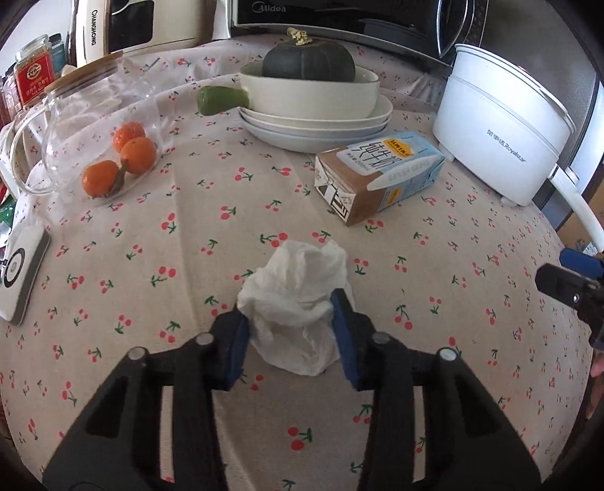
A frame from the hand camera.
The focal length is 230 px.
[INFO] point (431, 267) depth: 144 mm
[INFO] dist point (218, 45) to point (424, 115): 361 mm
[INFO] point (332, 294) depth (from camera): 106 mm
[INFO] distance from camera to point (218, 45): 214 mm
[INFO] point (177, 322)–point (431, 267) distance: 167 mm
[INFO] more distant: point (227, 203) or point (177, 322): Point (227, 203)
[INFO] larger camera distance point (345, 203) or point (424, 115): Point (424, 115)
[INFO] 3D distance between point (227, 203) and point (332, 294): 103 mm
